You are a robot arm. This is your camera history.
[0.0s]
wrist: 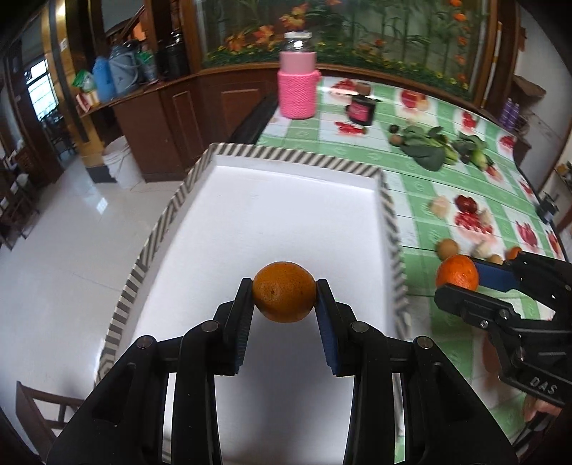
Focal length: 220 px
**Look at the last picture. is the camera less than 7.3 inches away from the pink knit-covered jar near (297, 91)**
no

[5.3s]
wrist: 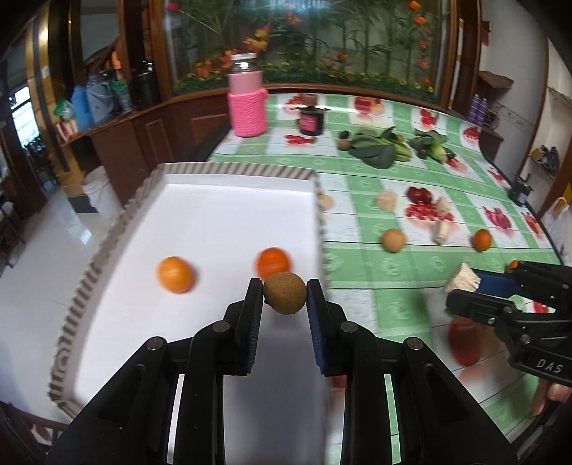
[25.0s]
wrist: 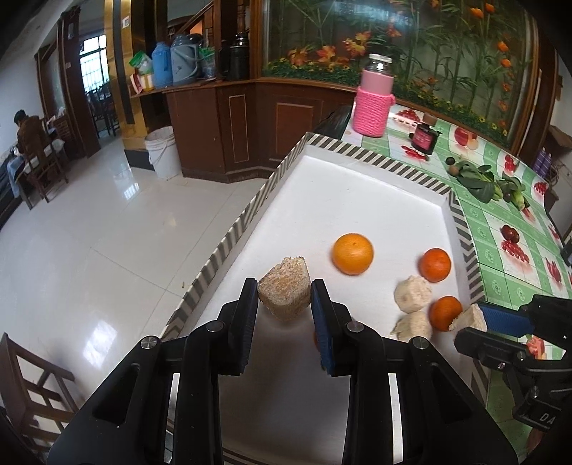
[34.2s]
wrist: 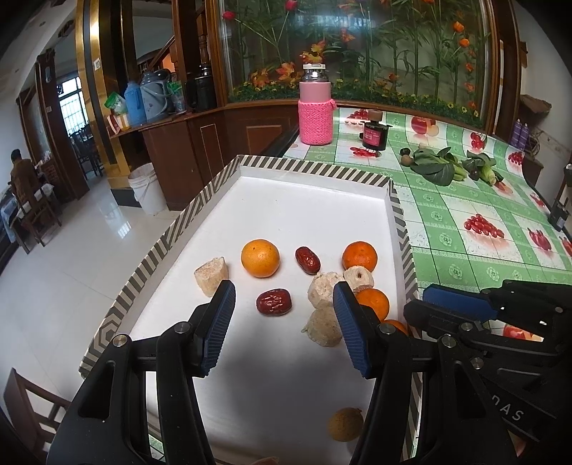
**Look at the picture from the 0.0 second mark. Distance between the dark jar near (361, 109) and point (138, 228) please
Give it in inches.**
54.5

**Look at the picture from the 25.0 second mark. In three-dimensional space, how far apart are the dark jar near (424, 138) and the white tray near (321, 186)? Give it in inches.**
12.9

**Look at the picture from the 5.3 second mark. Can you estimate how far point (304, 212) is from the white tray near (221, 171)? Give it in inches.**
4.9

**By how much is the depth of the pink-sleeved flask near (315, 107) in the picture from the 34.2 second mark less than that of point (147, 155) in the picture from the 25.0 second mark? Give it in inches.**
45.8

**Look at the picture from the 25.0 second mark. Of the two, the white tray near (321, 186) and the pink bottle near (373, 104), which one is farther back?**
pink bottle

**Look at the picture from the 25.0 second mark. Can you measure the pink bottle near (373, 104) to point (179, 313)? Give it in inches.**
18.2

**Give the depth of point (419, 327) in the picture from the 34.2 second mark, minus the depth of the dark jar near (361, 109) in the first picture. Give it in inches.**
-10.4

